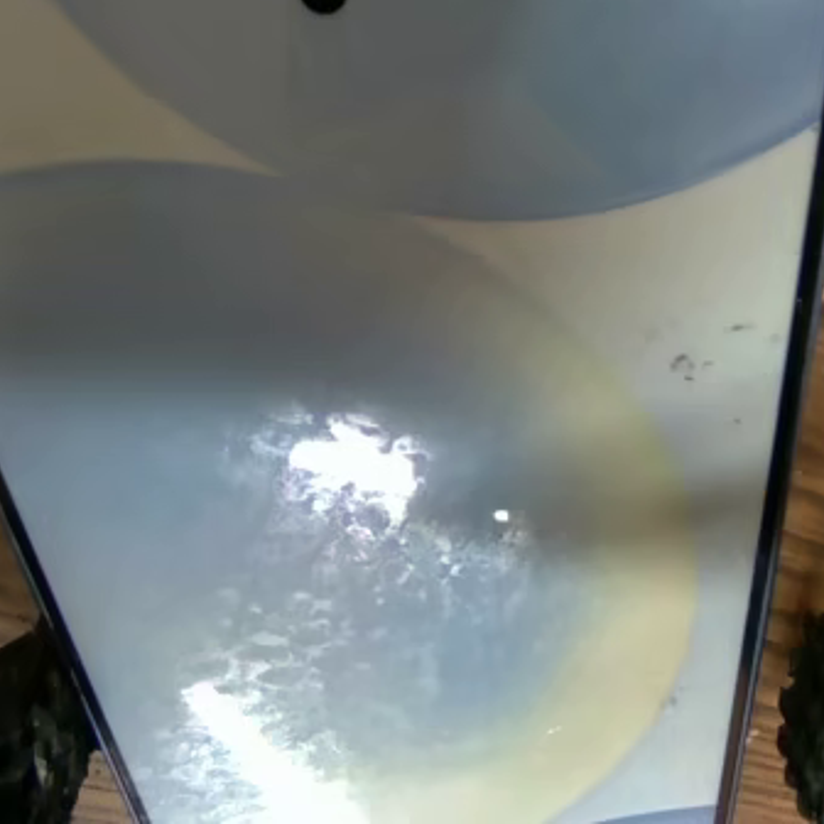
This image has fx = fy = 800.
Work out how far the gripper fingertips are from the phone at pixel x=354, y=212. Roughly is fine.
Looks like 6 cm.
